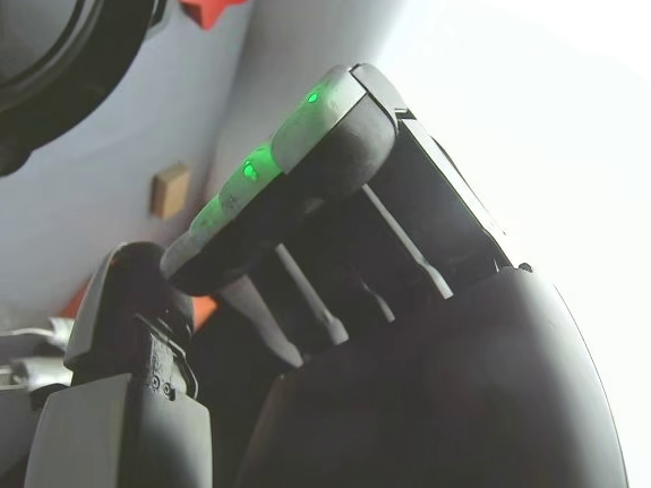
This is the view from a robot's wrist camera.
How far back from the lens is the surface at [25, 177]? Use m. Just the number.
0.260
Check whether the surface at [54, 193] lies at a greater depth than the surface at [625, 215]. Write 1 for yes and 0 for no.
0
Estimate depth: the surface at [391, 17]. Use m. Just the number.
0.351
Distance from camera to the surface at [641, 110] minus distance to the surface at [102, 39]: what is it? Use m. Just the number.
0.093
Report the depth value at the surface at [183, 143]. Use m. Just the number.
0.411
